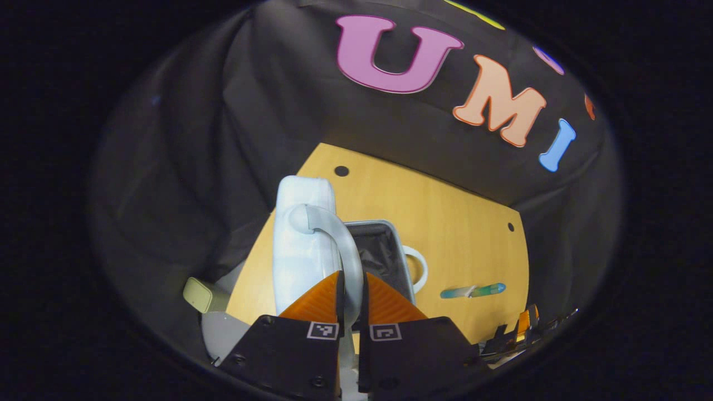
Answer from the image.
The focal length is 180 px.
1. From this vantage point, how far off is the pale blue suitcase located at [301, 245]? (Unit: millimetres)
approx. 166mm
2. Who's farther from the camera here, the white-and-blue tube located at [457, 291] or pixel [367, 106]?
pixel [367, 106]
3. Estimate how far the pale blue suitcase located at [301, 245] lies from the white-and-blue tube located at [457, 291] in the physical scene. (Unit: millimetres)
approx. 446mm
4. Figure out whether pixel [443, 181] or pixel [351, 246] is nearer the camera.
pixel [351, 246]
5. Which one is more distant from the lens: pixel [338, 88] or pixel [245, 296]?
pixel [338, 88]
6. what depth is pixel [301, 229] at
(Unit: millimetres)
approx. 173mm
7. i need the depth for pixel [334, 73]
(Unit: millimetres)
approx. 367mm
